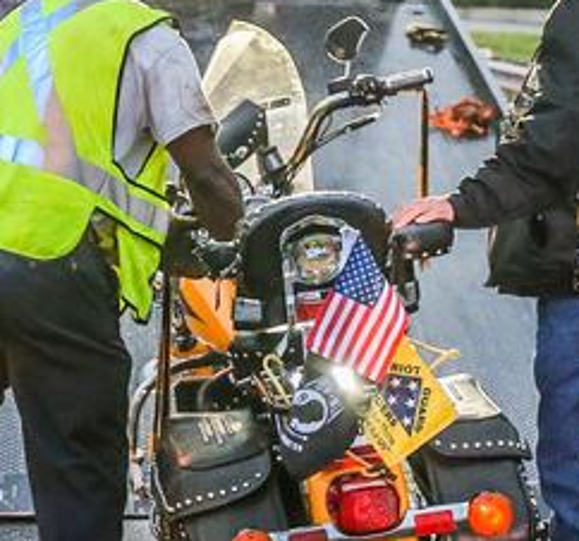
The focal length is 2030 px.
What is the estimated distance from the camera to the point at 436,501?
14.7 ft

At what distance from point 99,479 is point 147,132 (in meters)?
0.80

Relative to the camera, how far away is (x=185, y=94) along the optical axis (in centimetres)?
453

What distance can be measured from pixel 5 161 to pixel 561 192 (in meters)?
1.25

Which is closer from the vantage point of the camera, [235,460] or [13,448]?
[235,460]

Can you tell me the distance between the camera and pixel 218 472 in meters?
4.37

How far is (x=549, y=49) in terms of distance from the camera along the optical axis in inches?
174

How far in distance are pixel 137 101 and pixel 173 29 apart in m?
0.23

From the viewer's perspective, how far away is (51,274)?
4.54 metres

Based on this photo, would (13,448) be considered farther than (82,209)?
Yes

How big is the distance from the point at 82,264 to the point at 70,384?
0.27 m

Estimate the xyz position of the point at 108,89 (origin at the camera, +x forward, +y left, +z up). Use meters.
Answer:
(4.54, 0.41, 0.41)

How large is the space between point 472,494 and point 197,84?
43.1 inches

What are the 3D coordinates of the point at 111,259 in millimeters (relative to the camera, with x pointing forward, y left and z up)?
(4634, 408, 25)

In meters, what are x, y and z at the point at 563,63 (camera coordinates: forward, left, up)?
(4.40, -0.60, 0.45)

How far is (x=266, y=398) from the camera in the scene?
4.38 metres

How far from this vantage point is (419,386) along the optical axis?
446 cm

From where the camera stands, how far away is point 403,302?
4496 mm

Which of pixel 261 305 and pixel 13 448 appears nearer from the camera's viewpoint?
pixel 261 305

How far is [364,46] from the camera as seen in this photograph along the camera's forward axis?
8591mm

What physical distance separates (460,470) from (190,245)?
0.80 m
